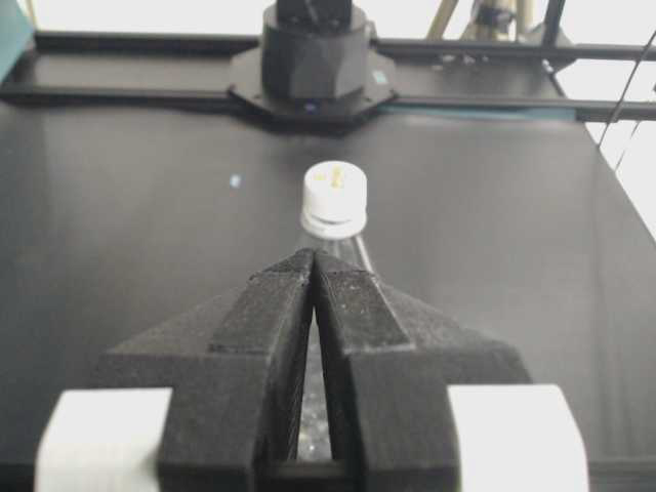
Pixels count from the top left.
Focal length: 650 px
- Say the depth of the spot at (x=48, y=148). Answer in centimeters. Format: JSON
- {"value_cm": 61}
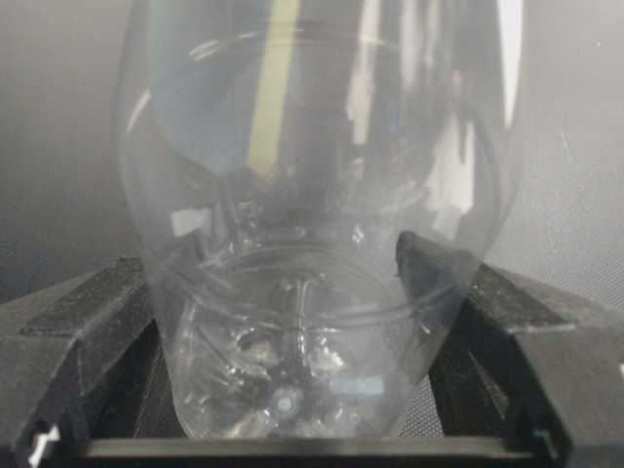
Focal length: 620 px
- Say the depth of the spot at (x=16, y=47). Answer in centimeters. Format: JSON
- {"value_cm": 25}
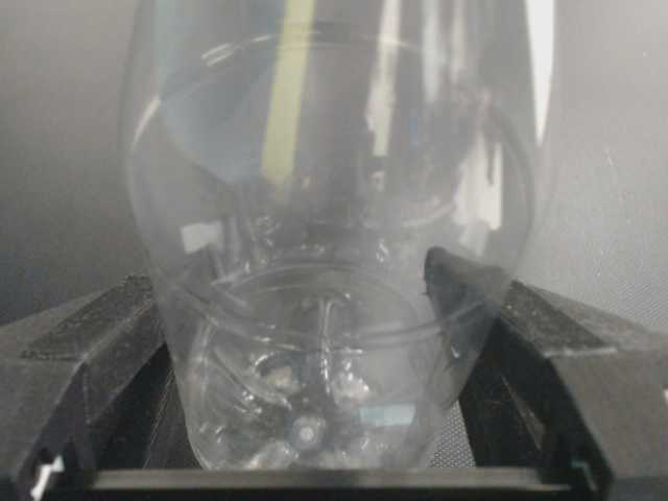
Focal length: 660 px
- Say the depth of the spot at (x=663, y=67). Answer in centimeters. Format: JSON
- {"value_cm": 29}
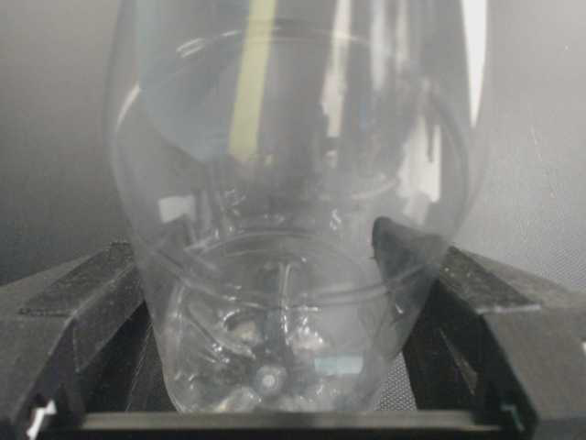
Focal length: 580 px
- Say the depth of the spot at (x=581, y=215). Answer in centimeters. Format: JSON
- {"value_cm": 23}
